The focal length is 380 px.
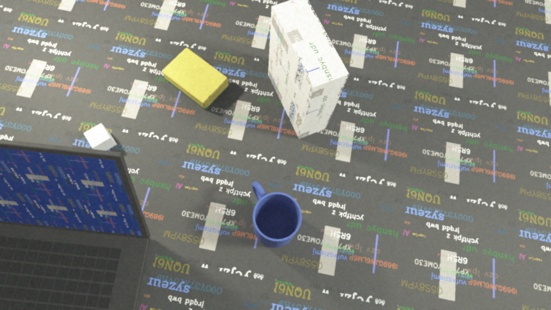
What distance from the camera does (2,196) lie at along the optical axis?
1.858ft

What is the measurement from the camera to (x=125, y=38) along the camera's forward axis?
77.4 cm

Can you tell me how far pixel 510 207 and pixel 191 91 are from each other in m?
0.625

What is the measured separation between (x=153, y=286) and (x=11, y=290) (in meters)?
0.218

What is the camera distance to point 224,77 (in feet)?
2.353

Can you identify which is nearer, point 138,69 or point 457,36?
point 138,69

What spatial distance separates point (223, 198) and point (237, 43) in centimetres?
32.7

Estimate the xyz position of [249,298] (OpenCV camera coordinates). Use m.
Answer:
(-0.042, 0.235, 0.622)

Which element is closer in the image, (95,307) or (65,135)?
(95,307)

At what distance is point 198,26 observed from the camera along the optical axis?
0.792m

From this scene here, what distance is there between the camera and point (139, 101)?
28.70 inches

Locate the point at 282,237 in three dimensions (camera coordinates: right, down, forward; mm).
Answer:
(12, 142, 653)

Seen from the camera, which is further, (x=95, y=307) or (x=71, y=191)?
(x=95, y=307)

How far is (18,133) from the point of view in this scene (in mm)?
696

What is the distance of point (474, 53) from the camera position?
2.624 ft

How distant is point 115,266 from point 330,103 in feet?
1.443

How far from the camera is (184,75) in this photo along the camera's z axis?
715mm
